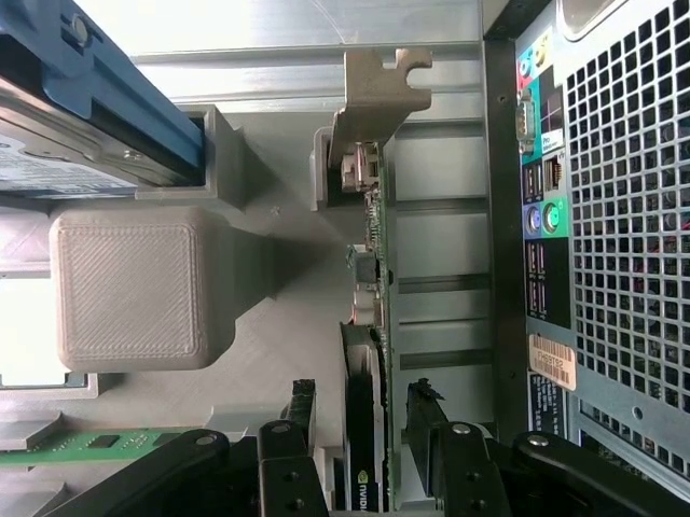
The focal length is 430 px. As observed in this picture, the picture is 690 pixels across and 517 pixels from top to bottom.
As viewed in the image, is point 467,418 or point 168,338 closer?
point 168,338

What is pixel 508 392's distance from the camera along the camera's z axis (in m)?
0.207

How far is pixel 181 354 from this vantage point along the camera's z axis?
0.238 feet

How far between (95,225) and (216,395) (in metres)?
0.160

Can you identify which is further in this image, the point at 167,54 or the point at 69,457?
the point at 167,54

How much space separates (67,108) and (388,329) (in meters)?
0.103

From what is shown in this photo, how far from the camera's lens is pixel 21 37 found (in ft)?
0.229

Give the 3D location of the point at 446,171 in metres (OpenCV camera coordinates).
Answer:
(0.053, -0.048, 0.220)

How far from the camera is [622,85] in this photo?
13.3 centimetres

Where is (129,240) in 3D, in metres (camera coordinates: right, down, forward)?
(-0.036, -0.004, 0.072)

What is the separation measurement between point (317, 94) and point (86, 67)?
0.141 metres

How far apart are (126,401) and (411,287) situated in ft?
0.508

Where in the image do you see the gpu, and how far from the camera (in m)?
[372,312], 0.144 m

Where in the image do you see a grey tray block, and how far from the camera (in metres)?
[135, 284], 0.072 metres

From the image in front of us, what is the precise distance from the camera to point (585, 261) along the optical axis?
6.17 inches

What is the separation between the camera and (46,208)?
0.667ft

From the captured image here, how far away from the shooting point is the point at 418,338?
22.2 centimetres

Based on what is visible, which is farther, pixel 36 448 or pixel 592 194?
pixel 36 448

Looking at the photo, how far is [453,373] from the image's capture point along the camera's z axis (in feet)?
0.730
